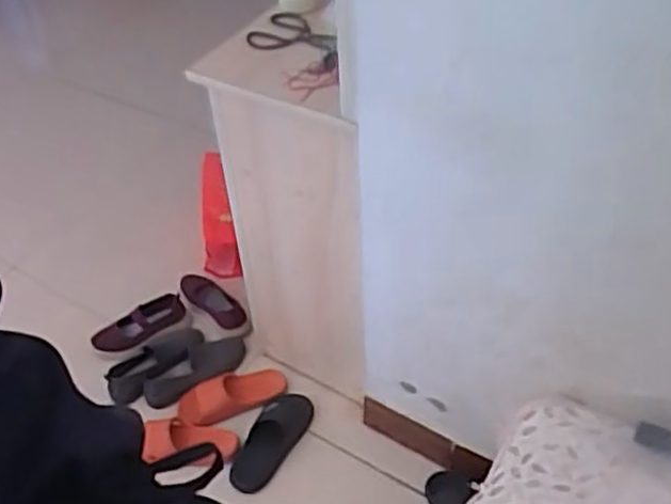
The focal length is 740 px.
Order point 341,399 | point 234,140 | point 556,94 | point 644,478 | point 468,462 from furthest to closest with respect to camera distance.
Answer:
point 341,399 > point 468,462 > point 234,140 > point 644,478 > point 556,94

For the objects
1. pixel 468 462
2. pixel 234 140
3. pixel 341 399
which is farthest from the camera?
pixel 341 399

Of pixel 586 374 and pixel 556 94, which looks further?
pixel 586 374

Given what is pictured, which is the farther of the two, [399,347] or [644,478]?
[399,347]

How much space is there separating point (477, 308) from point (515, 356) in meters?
0.100

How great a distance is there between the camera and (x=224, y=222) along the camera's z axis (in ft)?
6.011

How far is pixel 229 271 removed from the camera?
1.908 m

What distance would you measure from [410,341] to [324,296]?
22.2 cm

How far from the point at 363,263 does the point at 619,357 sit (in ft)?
1.529

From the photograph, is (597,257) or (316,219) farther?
(316,219)

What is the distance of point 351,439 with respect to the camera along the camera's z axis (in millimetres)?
1597

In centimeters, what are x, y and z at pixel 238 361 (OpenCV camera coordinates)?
(-23.4, 26.3, 177.2)

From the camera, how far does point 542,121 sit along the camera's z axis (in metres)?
0.981

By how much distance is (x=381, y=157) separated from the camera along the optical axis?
1210mm

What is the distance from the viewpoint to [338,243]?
54.10 inches

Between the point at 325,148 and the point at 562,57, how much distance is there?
38.4cm

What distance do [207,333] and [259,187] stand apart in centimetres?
52.9

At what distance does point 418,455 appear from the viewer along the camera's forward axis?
1.552 metres

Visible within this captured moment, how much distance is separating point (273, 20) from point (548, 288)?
2.151 ft

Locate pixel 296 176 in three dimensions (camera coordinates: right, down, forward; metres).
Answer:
(-0.069, -0.131, 1.283)

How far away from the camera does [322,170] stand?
1224mm

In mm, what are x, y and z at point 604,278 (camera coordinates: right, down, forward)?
(368, 36, 1040)

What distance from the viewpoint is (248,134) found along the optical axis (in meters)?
1.279
